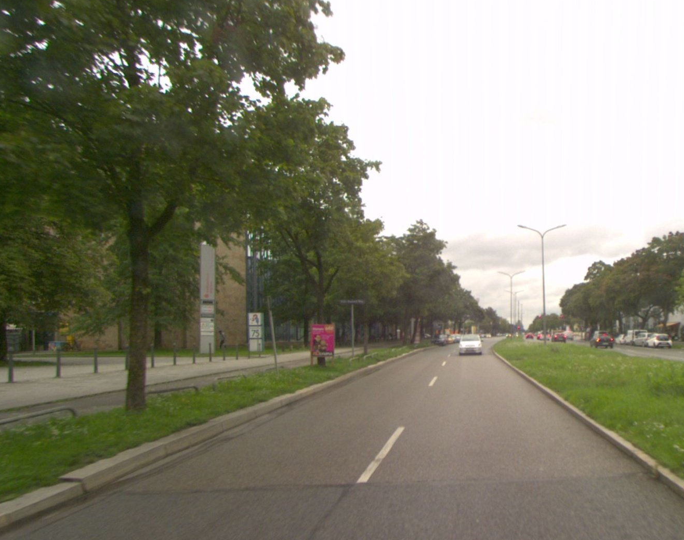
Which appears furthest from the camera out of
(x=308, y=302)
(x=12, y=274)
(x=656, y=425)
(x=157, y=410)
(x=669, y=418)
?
(x=308, y=302)

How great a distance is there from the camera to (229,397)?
12114 mm

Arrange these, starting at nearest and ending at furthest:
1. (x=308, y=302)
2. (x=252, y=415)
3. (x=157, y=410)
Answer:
(x=157, y=410) < (x=252, y=415) < (x=308, y=302)

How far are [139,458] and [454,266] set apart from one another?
46579 millimetres

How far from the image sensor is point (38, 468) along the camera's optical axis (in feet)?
21.8

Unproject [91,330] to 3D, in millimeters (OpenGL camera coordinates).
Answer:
(-16738, -4706, -39714)

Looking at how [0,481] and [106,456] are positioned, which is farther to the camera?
[106,456]

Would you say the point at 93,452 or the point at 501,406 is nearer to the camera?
the point at 93,452

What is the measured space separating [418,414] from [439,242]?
42.5 m

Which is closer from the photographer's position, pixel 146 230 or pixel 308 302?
pixel 146 230

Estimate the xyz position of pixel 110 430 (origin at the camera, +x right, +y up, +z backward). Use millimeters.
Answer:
(-3261, -2456, -8022)

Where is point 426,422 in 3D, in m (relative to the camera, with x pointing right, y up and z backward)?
(1.60, -2.87, -8.57)

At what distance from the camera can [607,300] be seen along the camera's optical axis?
57.0 metres

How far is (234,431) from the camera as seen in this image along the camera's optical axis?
29.2ft

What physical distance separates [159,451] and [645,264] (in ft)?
190

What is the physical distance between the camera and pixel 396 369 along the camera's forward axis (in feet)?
71.8

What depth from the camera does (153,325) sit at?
38046mm

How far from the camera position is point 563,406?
28.6 ft

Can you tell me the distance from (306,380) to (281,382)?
160 centimetres

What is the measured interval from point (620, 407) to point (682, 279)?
52.4 m

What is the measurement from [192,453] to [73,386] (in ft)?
28.9

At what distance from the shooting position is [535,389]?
12.0 metres

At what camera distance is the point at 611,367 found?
46.8ft
